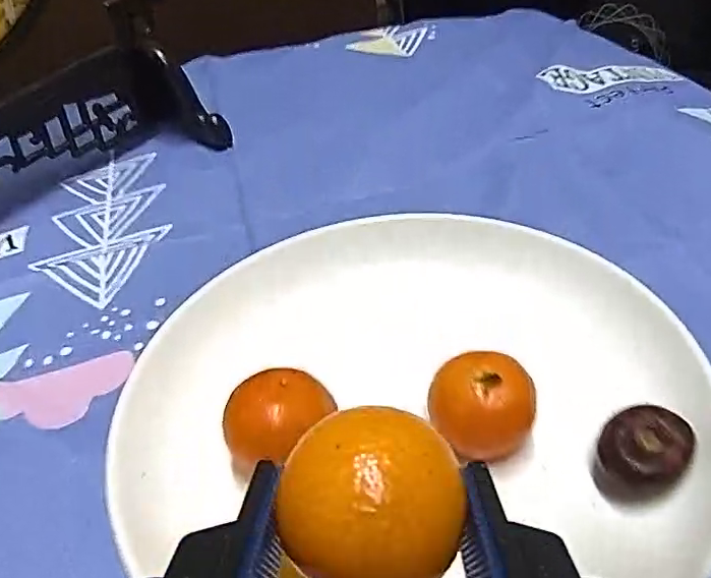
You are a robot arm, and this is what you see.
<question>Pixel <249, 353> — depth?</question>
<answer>30.0 cm</answer>
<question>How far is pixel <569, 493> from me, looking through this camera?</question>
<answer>23.4 cm</answer>
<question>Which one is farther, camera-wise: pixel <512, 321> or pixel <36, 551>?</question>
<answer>Pixel <512, 321></answer>
